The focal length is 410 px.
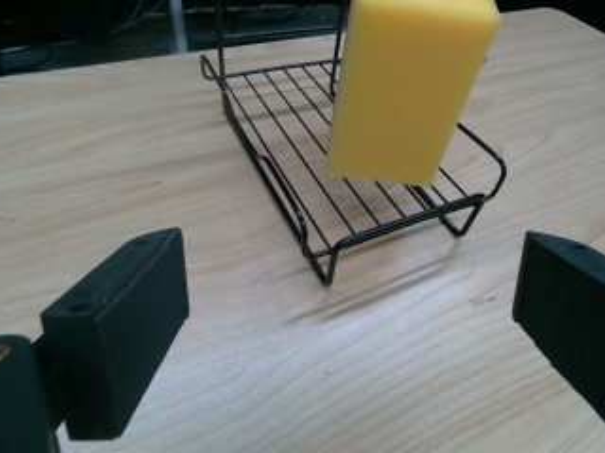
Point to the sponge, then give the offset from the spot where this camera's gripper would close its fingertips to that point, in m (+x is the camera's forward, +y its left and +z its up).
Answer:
(405, 83), offset (0.097, -0.041, 0.081)

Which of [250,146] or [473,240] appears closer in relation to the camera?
[473,240]

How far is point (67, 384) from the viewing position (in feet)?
0.216

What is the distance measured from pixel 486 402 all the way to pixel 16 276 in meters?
0.272

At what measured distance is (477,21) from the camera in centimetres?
18.5

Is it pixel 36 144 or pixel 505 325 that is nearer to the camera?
pixel 505 325

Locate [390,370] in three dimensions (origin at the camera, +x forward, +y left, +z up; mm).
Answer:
(221, -48, -79)

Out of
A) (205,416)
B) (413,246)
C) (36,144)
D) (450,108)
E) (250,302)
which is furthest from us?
(36,144)

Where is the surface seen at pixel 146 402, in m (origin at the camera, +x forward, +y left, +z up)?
(0.201, 0.076, -0.086)

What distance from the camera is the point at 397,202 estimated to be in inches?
11.97

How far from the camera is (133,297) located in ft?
0.243

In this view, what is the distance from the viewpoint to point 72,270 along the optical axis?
0.244 meters

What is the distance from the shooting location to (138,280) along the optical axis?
0.076 metres

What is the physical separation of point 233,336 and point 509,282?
0.591 ft

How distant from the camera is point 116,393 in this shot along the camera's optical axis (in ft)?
0.226

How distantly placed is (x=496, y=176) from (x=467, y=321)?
14.7cm

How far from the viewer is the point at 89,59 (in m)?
1.592

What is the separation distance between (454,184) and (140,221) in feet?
0.768
